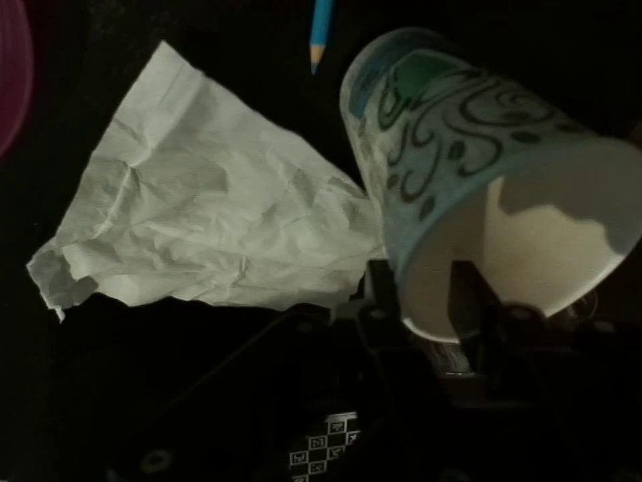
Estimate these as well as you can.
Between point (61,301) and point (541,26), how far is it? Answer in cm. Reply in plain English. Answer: A string stretched from point (541,26) to point (61,301) would measure 29.1 centimetres.
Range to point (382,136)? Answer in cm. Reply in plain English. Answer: The camera is separated from point (382,136) by 17.0 centimetres.
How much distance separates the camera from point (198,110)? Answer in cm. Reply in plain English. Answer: The range from the camera to point (198,110) is 20.9 centimetres.
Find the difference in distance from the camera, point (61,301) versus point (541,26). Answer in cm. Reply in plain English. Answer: Relative to point (541,26), point (61,301) is further back by 6.3 centimetres.
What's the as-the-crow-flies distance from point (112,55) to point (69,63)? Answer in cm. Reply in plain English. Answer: Point (112,55) and point (69,63) are 1.7 centimetres apart.
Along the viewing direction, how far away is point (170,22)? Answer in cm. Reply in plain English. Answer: From the lens, point (170,22) is about 19.9 centimetres away.
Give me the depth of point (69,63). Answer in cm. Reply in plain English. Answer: The camera is separated from point (69,63) by 20.5 centimetres.
